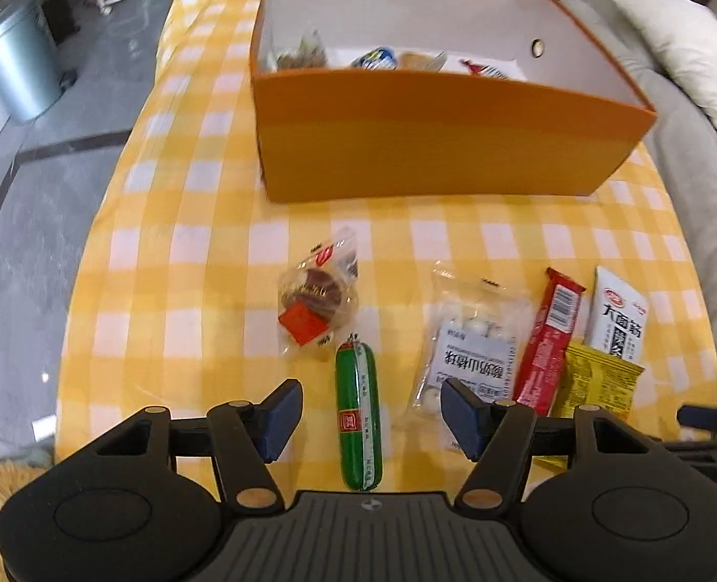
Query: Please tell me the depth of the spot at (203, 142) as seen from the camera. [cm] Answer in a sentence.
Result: In camera coordinates, the spot at (203, 142) has a depth of 28.6 cm.
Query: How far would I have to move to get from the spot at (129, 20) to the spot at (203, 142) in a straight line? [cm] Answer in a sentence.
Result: The distance separating the spot at (129, 20) and the spot at (203, 142) is roughly 149.0 cm.
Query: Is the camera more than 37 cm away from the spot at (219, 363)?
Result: no
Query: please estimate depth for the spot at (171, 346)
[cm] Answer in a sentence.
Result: From the viewpoint of this photo, the spot at (171, 346) is 22.2 cm away.
